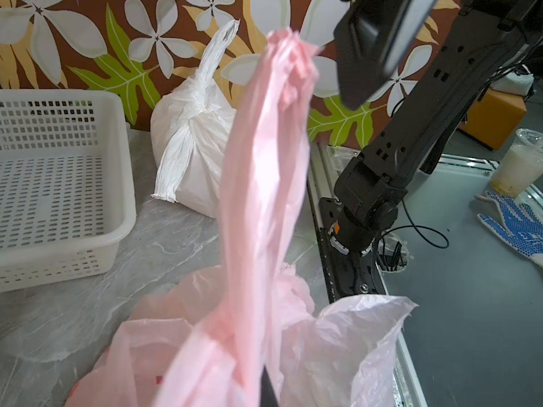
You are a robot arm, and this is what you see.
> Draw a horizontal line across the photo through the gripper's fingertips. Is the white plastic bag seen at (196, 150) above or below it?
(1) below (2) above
2
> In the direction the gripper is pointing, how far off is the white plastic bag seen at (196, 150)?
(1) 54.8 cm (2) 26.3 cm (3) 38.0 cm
3
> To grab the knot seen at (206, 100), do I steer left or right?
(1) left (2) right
1
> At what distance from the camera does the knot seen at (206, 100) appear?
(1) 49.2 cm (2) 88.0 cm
1
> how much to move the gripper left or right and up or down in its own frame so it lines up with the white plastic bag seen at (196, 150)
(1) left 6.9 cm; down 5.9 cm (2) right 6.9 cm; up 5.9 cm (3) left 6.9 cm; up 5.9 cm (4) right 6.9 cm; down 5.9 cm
1
